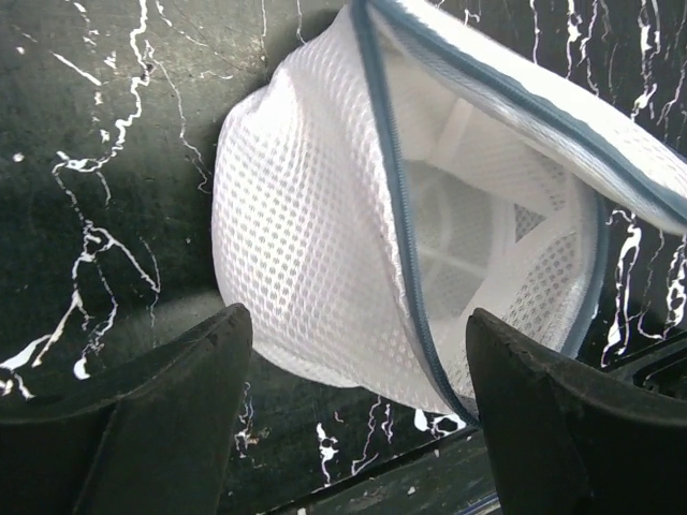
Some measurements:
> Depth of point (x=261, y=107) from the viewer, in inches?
approx. 7.3 in
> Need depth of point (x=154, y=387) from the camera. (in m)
approx. 0.084 m
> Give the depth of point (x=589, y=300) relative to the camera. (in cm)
approx. 15.8 cm
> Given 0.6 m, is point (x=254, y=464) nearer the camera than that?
yes
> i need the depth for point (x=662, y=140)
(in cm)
approx. 32.4 cm
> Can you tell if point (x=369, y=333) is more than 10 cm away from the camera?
yes
